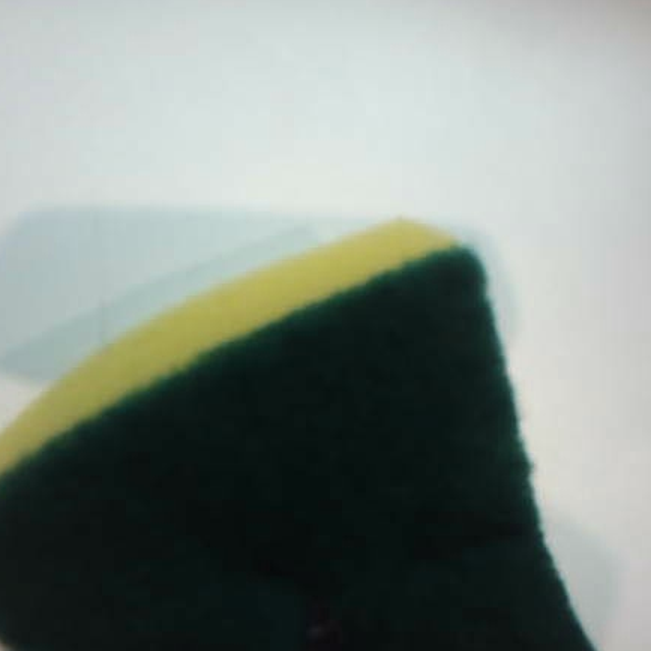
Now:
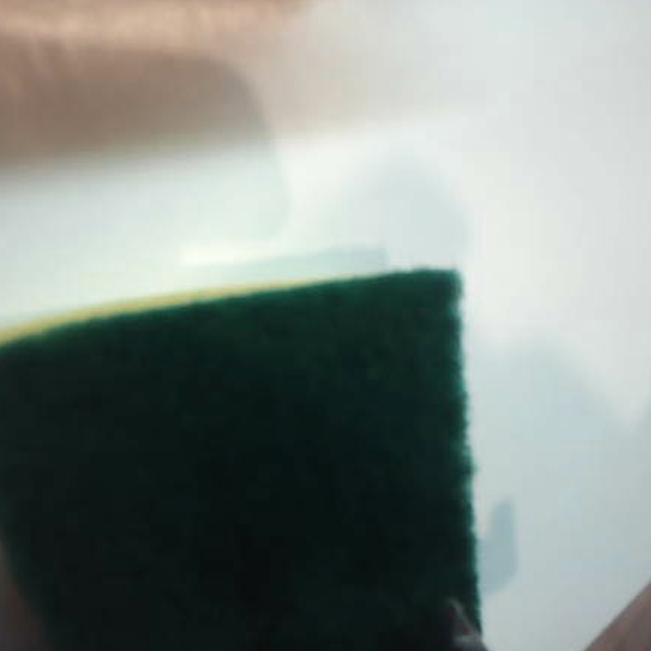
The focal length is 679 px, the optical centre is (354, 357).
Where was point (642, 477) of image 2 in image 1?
out of view
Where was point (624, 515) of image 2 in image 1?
out of view
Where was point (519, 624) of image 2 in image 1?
out of view
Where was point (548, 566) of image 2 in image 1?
out of view
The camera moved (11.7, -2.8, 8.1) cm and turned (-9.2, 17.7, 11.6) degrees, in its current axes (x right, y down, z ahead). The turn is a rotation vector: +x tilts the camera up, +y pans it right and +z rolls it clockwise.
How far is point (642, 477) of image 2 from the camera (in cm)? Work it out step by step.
In image 1: out of view, so can't triangulate
Estimated depth ≈ 19.0 cm
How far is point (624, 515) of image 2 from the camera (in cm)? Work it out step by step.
In image 1: out of view, so can't triangulate
Estimated depth ≈ 18.5 cm
